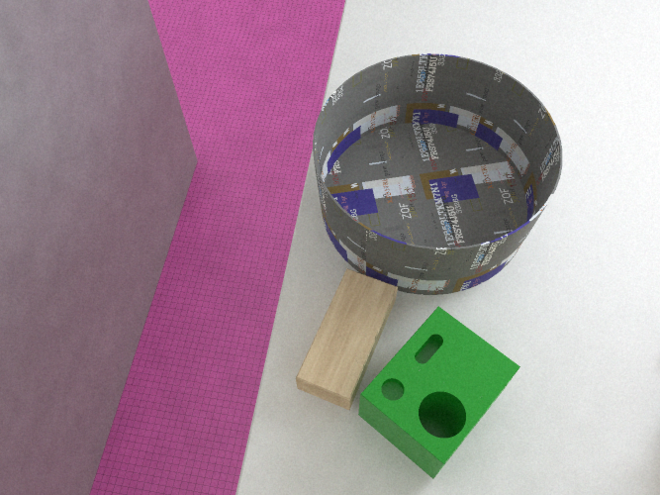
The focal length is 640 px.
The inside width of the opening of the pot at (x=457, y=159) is 21.6 cm.
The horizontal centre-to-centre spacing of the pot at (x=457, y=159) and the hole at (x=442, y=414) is 23.4 cm.
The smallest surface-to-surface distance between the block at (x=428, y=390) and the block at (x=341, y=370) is 0.8 cm.
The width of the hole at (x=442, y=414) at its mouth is 3.6 cm.
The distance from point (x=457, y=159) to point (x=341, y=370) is 27.1 cm.
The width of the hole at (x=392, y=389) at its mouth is 1.8 cm.
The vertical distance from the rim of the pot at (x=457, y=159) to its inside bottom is 9.1 cm.
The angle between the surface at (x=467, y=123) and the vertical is 3°.
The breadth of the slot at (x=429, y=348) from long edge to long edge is 1.2 cm.
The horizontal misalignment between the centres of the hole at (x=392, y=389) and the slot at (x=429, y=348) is 4.6 cm.
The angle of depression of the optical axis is 60°.
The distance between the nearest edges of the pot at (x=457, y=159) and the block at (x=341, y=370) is 0.9 cm.
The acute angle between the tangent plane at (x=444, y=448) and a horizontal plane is 0°.
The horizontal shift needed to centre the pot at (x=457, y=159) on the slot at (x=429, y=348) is 18.1 cm.
